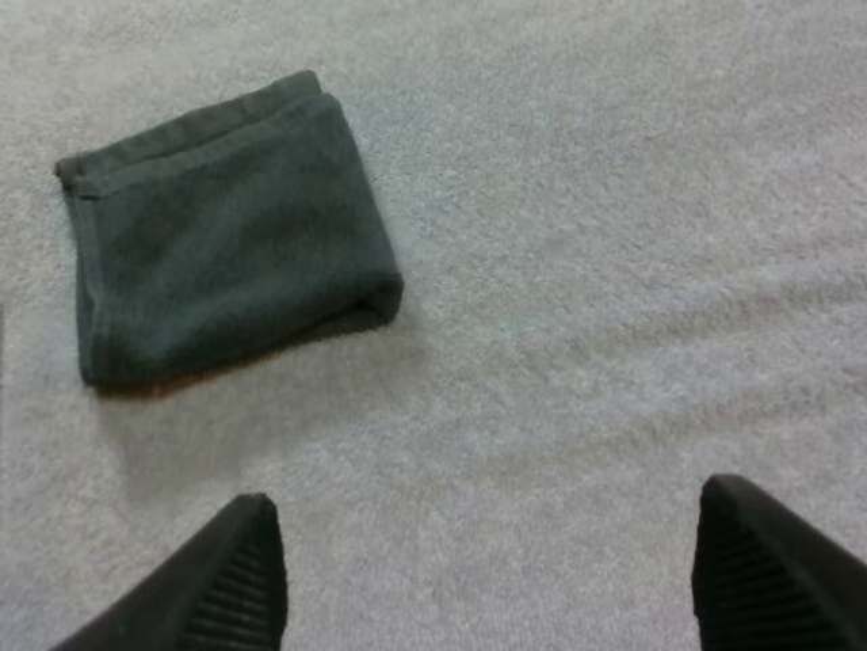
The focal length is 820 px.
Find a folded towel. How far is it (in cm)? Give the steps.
Location: (224, 243)
Opposite edges: (76, 269), (371, 190)
Apparent span = sqrt((371 - 76)**2 + (269 - 190)**2) = 305 px
True span ~ 14.3 cm
Distance from the camera = focal length * true span / apparent span = 820 * 14.3 / 305 = 38.4 cm
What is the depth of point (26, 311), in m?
0.405
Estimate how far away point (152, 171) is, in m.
0.419
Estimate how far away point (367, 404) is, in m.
0.368
